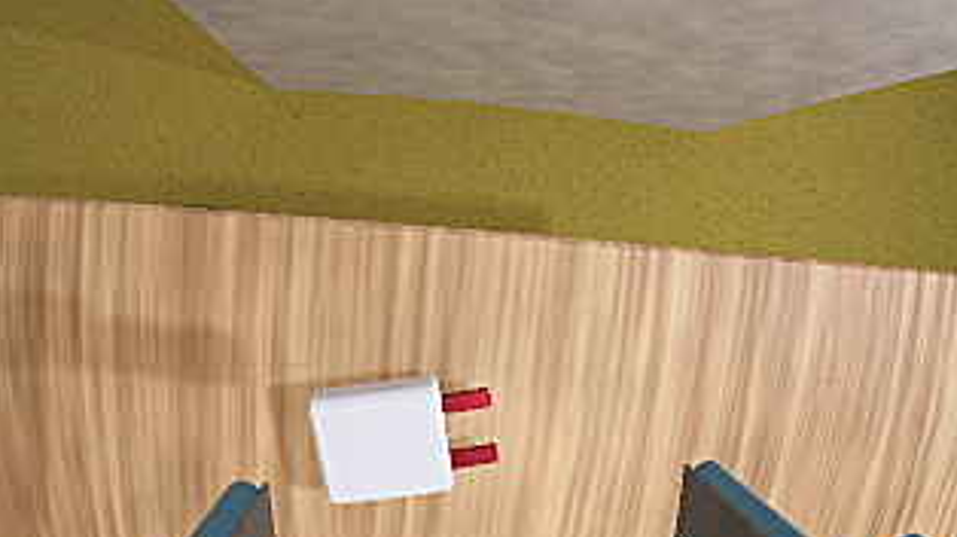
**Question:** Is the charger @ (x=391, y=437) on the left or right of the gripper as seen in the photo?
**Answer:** left

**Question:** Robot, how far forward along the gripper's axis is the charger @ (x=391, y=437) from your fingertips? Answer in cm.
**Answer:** 8.1

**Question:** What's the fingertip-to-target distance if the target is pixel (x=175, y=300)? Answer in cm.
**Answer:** 14.4

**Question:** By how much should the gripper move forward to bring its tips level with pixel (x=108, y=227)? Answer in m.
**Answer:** 0.092

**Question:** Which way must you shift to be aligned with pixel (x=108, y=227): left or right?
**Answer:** left

